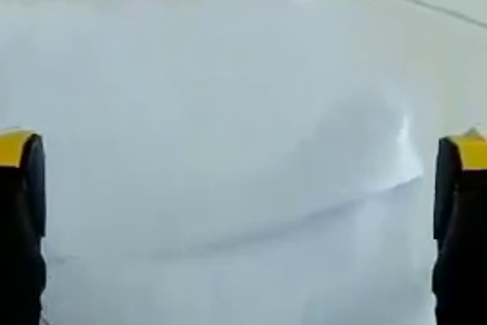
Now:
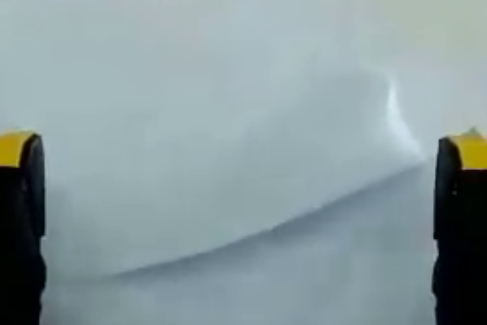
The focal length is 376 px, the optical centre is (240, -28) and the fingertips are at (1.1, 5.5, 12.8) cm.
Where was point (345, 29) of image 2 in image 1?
[368, 65]
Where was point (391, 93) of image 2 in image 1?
[404, 123]
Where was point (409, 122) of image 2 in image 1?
[415, 147]
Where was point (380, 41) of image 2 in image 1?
[397, 79]
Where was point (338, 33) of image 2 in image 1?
[362, 68]
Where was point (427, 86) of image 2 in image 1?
[432, 120]
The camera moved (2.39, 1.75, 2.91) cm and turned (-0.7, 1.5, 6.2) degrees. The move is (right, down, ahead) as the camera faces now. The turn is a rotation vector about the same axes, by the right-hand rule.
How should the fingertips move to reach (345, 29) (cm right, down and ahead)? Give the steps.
Match in image 1: (368, 65)
Lens distortion: too large to triangulate
Estimated depth ≈ 20.3 cm
Right of the camera ≈ 5.9 cm
Down from the camera ≈ 3.2 cm
Offset = (right, down, depth) - fingertips = (5.9, 3.2, 20.3) - (1.1, 5.5, 12.8) = (4.8, -2.3, 7.5) cm
Between the fingers? no
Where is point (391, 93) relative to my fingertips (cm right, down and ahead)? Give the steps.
Match in image 1: (404, 123)
Lens distortion: too large to triangulate
Estimated depth ≈ 15.2 cm
Right of the camera ≈ 6.8 cm
Down from the camera ≈ 5.4 cm
Offset = (right, down, depth) - fingertips = (6.8, 5.4, 15.2) - (1.1, 5.5, 12.8) = (5.7, -0.1, 2.4) cm
Between the fingers? no
